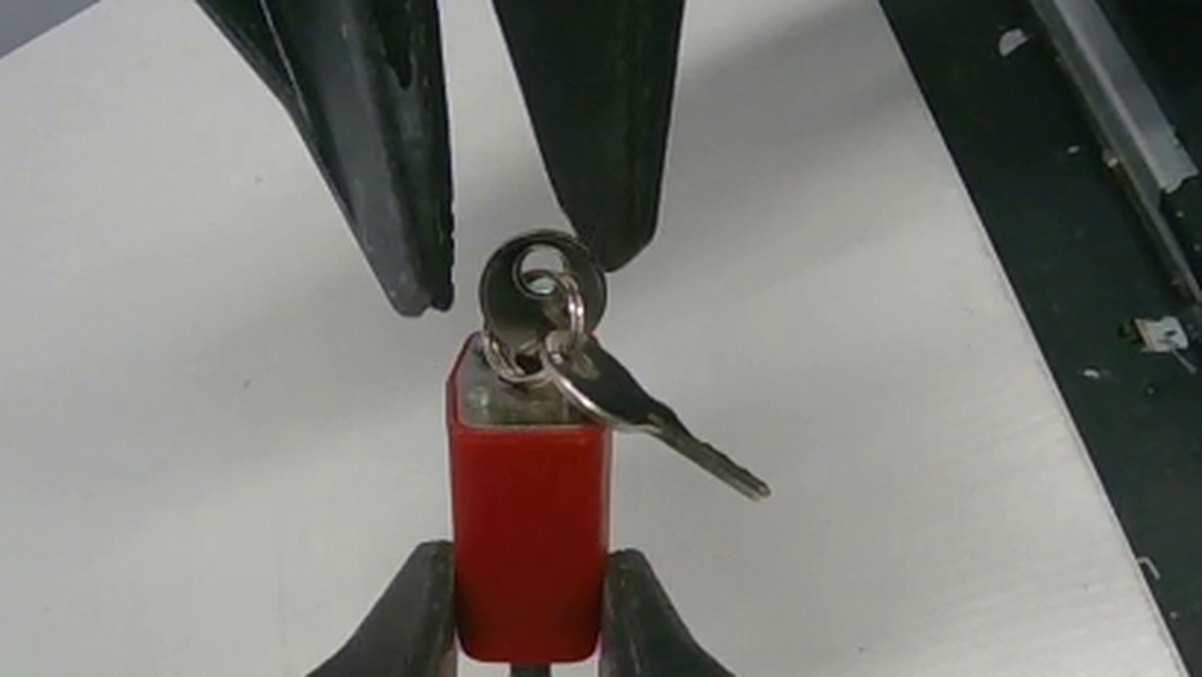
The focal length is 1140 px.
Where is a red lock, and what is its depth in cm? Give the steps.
Location: (532, 464)
Edges: (452, 501), (608, 501)
Size in the image = 608 − 452 = 156 px
True size ≈ 1.7 cm
Depth = focal length × true size / size in the image = 1140 × 1.7 / 156 = 12.4 cm
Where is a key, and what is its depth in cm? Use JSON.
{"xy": [584, 370], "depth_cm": 12.5}
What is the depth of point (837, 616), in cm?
29.1
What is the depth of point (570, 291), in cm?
12.7
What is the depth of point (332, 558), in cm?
36.4
